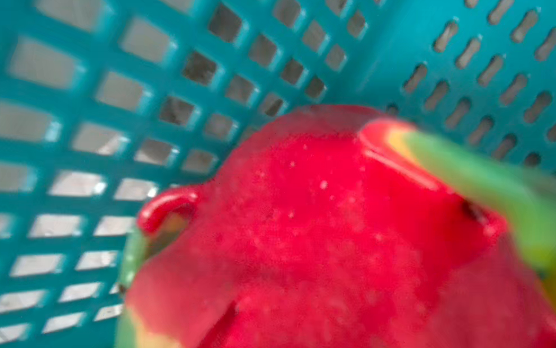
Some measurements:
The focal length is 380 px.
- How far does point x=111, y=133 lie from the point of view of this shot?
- Estimated at 3.5 inches.
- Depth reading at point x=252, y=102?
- I'd estimate 4.1 inches.
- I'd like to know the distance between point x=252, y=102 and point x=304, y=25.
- My estimate is 0.9 inches.
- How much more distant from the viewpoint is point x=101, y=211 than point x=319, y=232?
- Looks like 1.3 inches.
